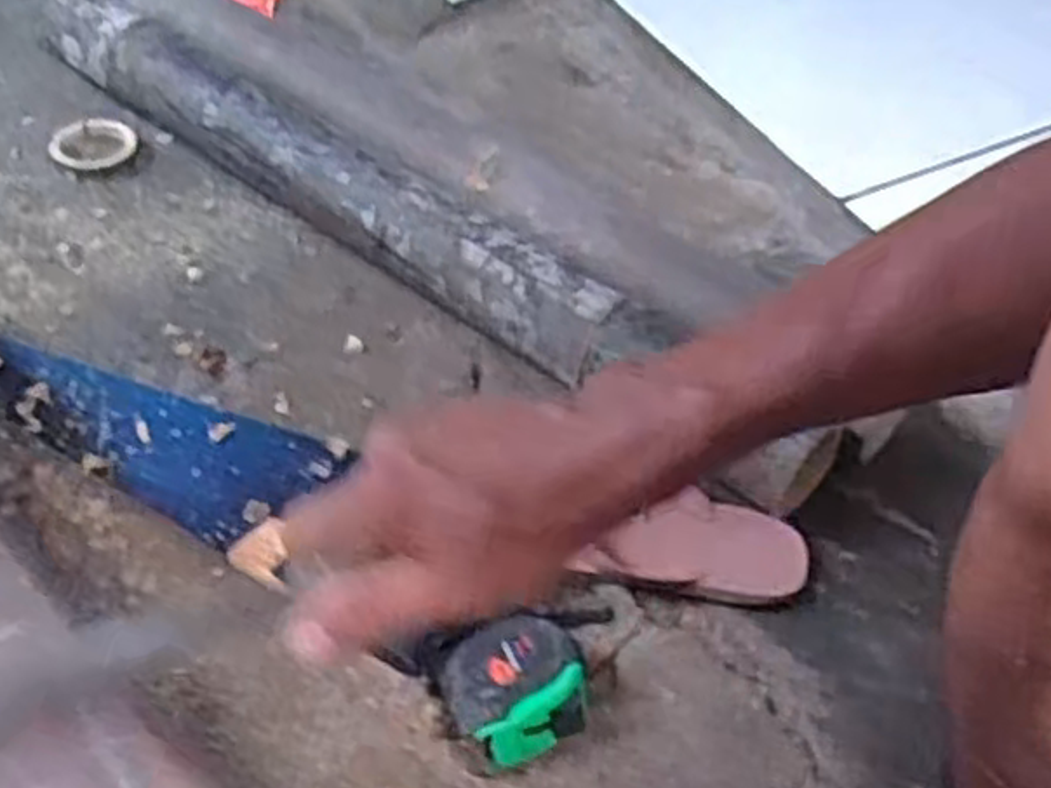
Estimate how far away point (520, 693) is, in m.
0.61
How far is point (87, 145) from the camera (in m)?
0.95
